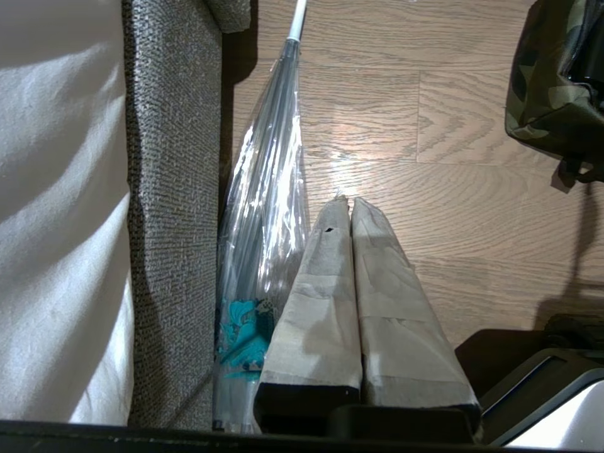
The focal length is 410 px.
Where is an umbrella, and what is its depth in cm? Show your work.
Position in the image: (263, 225)
Endpoints: (225, 209), (305, 221)
Size in the image = sqrt((305 - 225)^2 + (221 - 209)^2) = 81 px
Real size ≈ 10.9 cm
Depth = focal length * real size / size in the image = 410 * 10.9 / 81 = 55.2 cm
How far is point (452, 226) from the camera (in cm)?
58.6
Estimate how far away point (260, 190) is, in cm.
54.5
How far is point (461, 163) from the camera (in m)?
0.584
